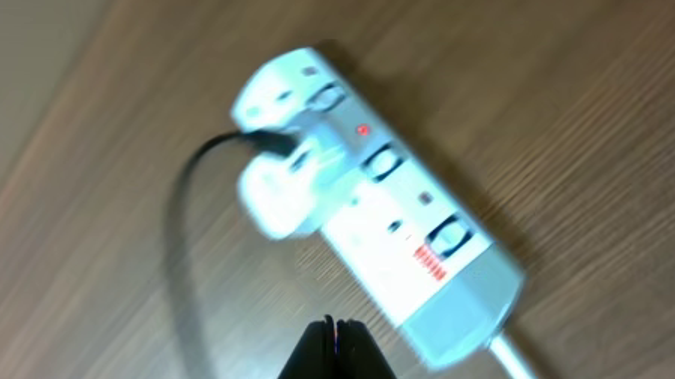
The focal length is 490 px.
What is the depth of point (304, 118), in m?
0.26
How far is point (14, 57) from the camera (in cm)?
43.3
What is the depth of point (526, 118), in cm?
25.5
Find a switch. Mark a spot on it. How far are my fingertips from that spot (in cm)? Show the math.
Where the fingertips would meet: pixel (336, 343), depth ≈ 9.5 cm
Switch: pixel (451, 235), depth ≈ 24.8 cm
Ahead = object depth - fingertip depth = 24.8 - 9.5 = 15.3 cm
Right of the fingertips ≈ 5.8 cm
Down from the fingertips ≈ 0.1 cm
Total distance = √(ahead² + right² + down²) = √(15.3² + 5.8² + 0.1²) = 16.4 cm
